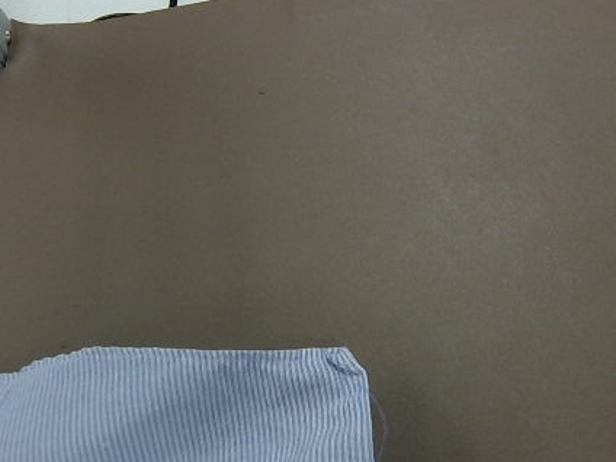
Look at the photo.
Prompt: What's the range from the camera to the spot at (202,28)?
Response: About 41.4cm.

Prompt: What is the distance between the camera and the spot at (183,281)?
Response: The spot at (183,281) sits about 34.1cm away.

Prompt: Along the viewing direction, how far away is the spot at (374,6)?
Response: The depth is 40.4cm.

